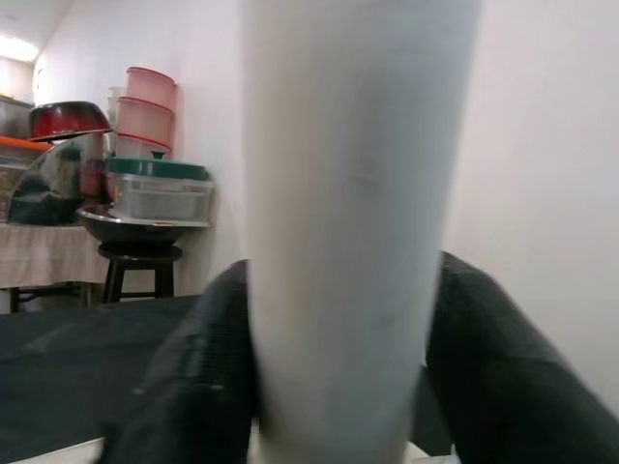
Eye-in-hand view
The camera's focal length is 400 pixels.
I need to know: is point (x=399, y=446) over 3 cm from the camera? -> Yes.
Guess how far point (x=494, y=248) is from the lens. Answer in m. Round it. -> Looks like 0.65 m.
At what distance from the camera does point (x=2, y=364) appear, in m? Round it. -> Maybe 0.53 m.
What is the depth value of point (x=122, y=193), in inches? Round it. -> Close to 47 in.
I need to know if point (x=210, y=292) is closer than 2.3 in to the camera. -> No.
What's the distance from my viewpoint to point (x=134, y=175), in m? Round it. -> Its depth is about 1.16 m.
